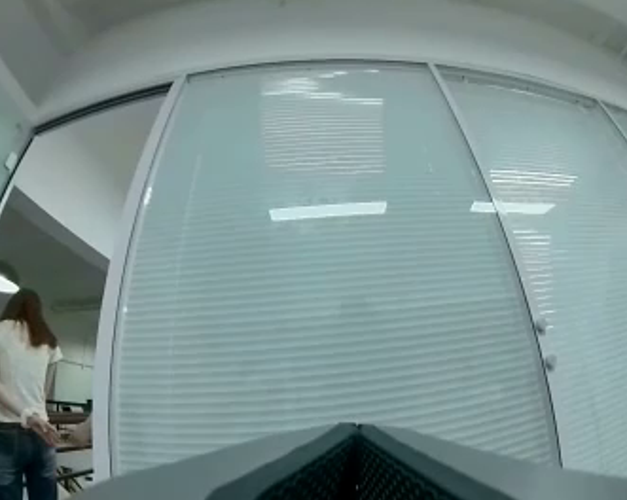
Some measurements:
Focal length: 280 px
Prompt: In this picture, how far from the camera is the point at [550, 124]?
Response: 99.1 cm.

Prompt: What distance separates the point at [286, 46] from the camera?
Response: 126.5 cm.

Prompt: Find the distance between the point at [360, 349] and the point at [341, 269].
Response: 20.2 cm.

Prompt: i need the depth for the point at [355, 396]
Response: 55.8 cm.

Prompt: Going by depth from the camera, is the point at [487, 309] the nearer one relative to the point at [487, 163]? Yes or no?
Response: Yes.

